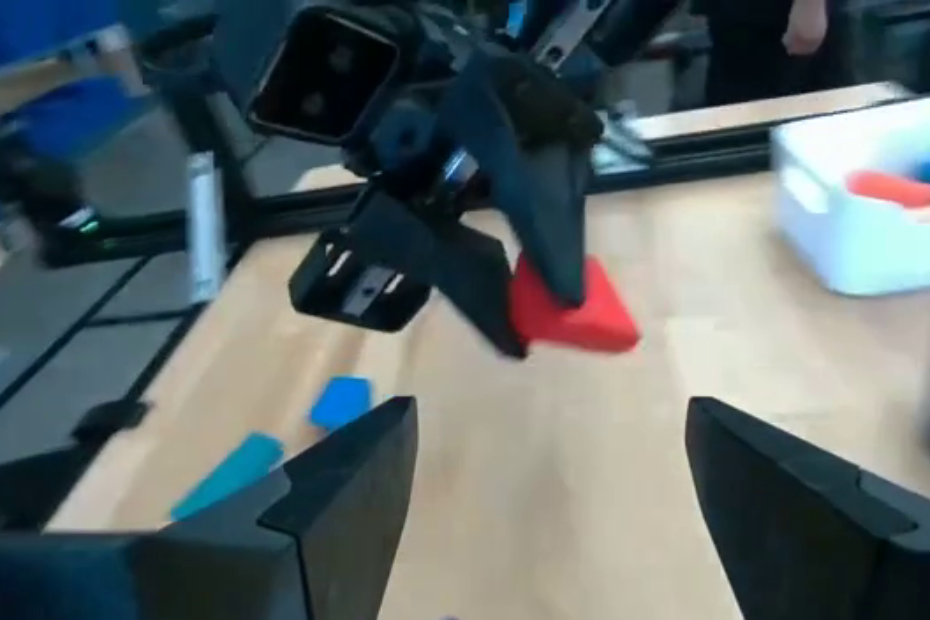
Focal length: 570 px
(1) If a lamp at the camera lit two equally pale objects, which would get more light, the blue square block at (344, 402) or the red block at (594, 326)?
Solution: the red block
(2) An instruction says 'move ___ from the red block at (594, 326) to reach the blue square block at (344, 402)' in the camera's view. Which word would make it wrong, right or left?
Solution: right
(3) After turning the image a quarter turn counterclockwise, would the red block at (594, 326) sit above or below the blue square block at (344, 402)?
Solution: above
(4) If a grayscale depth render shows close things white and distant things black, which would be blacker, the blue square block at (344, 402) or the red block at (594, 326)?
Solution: the blue square block
